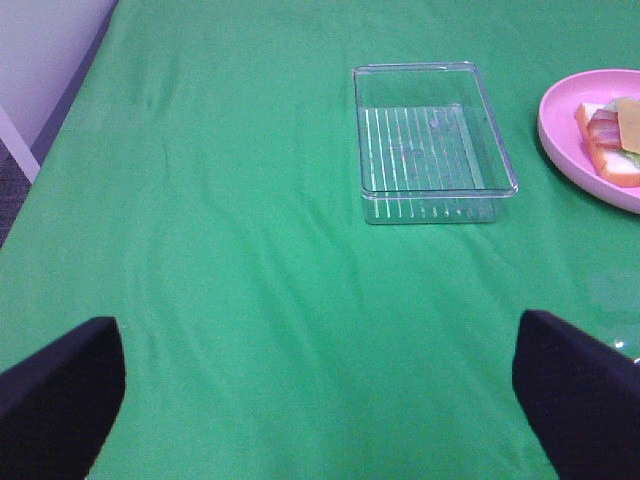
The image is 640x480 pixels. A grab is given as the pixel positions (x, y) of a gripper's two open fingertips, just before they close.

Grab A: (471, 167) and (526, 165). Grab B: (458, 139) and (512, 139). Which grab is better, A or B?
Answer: B

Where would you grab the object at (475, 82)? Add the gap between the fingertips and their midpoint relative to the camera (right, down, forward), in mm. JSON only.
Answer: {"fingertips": [[455, 132], [510, 132]], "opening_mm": 54, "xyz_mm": [167, -87, 503]}

